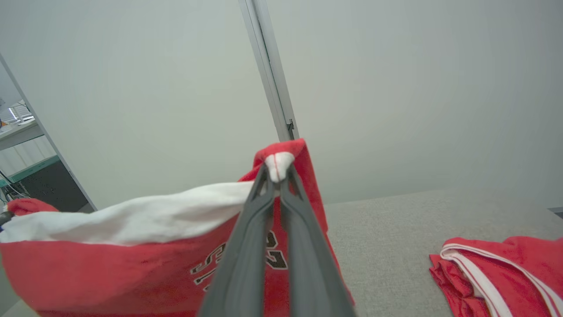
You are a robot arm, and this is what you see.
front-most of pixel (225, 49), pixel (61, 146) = Pixel (225, 49)
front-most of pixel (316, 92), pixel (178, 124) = Pixel (316, 92)
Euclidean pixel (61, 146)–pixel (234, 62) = 89.5 centimetres
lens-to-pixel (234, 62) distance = 63.7 centimetres
